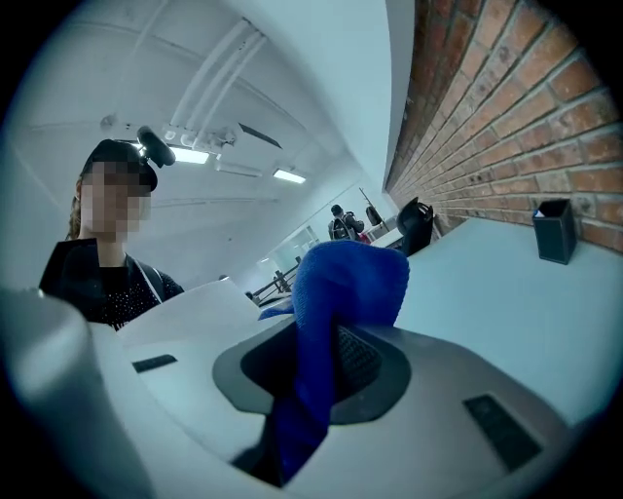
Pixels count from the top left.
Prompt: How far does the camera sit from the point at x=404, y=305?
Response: 0.49m

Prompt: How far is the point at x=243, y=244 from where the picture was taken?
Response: 5.53m

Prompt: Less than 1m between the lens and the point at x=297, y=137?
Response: no

